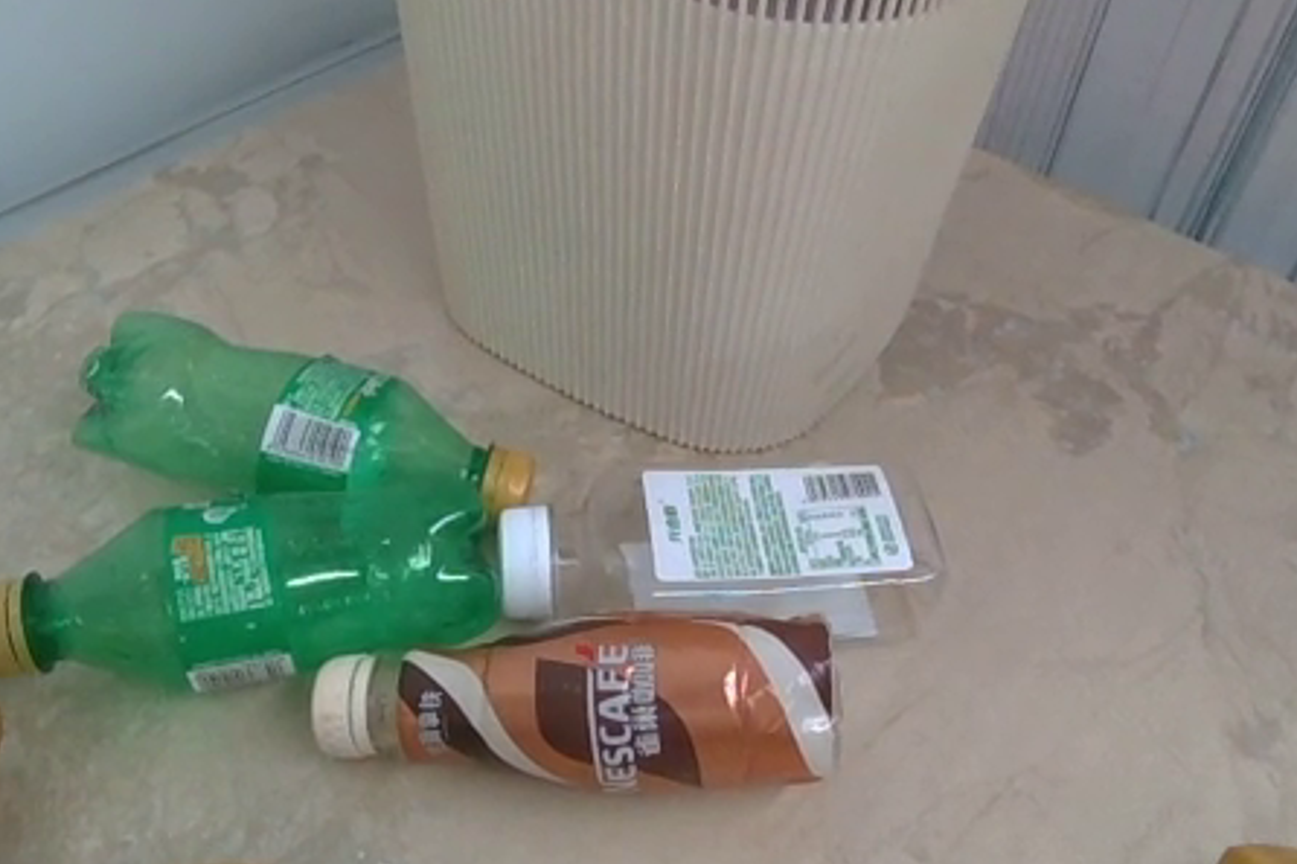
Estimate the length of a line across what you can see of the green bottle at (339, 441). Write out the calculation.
True size ≈ 16.0 cm
Edge pixels: (81, 373), (528, 491)
Size in pixels = √((528 - 81)² + (491 - 373)²) = 462 px
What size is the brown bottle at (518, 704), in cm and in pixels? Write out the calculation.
True size ≈ 16.3 cm
Edge pixels: (312, 704), (836, 704)
Size in pixels = 836 - 312 = 524 px
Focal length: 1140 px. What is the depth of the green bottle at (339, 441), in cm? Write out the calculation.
Distance from the camera = focal length × true size / size in pixels = 1140 × 16.0 / 462 = 39.5 cm
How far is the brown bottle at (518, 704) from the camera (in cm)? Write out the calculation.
Distance from the camera = focal length × true size / size in pixels = 1140 × 16.3 / 524 = 35.5 cm
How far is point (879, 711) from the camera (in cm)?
41.0
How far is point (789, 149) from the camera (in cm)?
36.7
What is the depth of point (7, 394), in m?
0.465
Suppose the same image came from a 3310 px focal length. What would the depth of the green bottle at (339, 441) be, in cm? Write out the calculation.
Distance from the camera = focal length × true size / size in pixels = 3310 × 16.0 / 462 = 114.6 cm
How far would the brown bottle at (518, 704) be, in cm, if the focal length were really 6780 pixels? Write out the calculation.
Distance from the camera = focal length × true size / size in pixels = 6780 × 16.3 / 524 = 210.9 cm
